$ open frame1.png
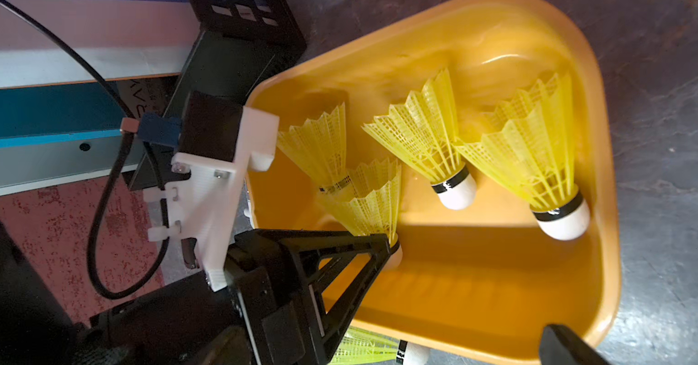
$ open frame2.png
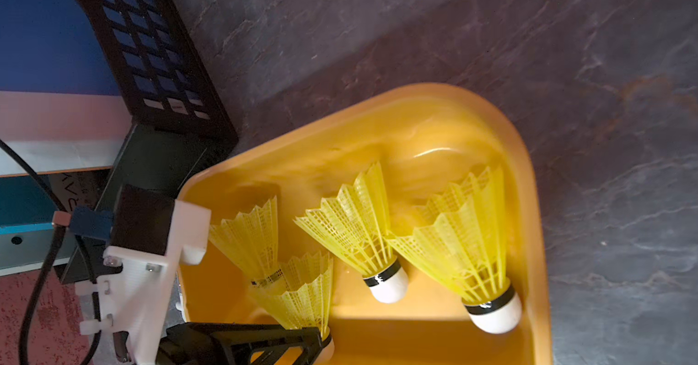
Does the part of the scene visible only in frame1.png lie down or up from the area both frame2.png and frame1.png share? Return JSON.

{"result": "down"}

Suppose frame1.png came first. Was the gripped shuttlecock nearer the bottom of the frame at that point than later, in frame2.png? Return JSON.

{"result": "no"}

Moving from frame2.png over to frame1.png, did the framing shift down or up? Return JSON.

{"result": "down"}

